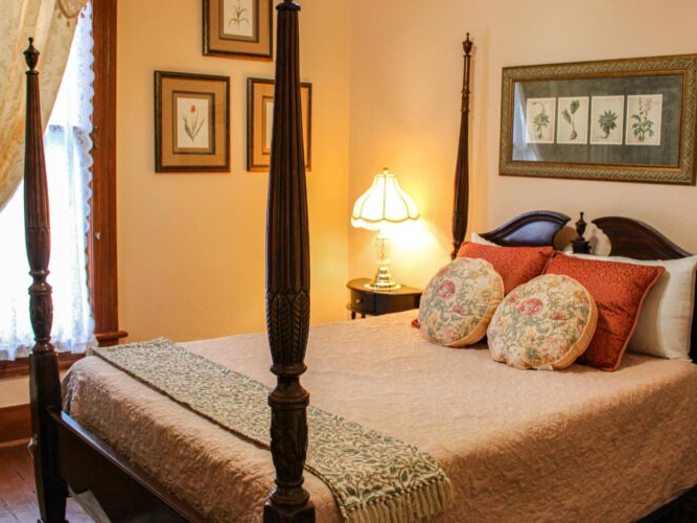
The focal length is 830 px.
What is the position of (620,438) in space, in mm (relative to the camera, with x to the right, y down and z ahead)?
(907, 591, 2771)

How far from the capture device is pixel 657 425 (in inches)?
115

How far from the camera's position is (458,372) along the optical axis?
304cm

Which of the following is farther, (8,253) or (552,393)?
(8,253)

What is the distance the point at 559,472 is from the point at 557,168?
5.71 feet

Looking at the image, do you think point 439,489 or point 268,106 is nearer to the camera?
point 439,489

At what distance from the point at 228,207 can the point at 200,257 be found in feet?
1.08

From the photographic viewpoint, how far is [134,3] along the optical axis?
4.25 metres

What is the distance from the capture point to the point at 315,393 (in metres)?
2.76

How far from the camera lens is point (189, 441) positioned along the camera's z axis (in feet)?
7.65

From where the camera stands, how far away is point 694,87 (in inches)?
132

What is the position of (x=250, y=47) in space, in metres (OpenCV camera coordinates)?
(-0.55, -1.19, 4.65)

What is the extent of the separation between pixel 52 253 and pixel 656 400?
2.83 metres

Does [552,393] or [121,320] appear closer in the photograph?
[552,393]

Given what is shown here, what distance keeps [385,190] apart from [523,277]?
1179 millimetres

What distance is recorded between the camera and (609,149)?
3.67 metres

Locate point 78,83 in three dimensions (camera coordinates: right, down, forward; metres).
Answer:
(-1.31, -0.87, 4.08)

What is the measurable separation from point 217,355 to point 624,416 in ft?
4.93

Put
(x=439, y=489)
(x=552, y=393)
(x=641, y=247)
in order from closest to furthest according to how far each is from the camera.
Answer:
(x=439, y=489) → (x=552, y=393) → (x=641, y=247)

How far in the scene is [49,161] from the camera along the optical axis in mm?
4048

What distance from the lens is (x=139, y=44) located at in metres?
4.27

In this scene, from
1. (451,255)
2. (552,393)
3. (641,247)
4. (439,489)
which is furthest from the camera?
(451,255)

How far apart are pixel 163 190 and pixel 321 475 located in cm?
271
